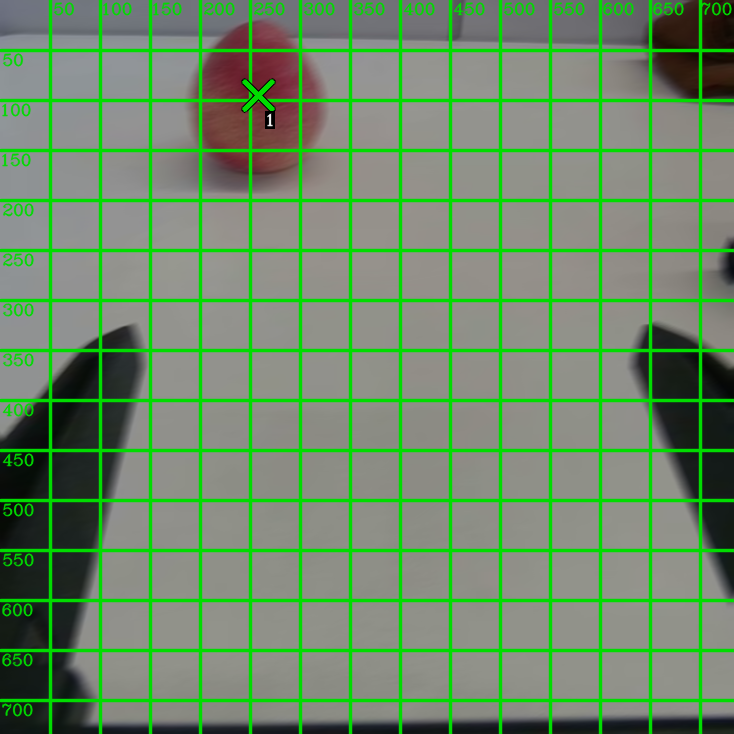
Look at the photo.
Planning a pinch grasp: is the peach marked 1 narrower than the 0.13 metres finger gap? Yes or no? yes
